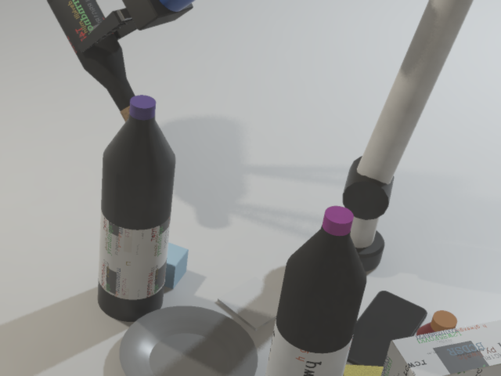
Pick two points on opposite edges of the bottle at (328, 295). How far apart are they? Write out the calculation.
True size ≈ 8.6 cm
Endpoints: (281, 286), (361, 302)
Apparent size = sqrt((361 - 281)^2 + (302 - 286)^2) = 82 px
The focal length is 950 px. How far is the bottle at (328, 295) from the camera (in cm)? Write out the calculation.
Distance = focal length * true size / apparent size = 950 * 8.6 / 82 = 99.6 cm
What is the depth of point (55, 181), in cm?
147.8
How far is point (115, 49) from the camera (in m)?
1.301
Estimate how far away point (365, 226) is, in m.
1.357
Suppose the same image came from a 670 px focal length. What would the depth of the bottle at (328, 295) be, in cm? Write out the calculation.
Distance = focal length * true size / apparent size = 670 * 8.6 / 82 = 70.3 cm
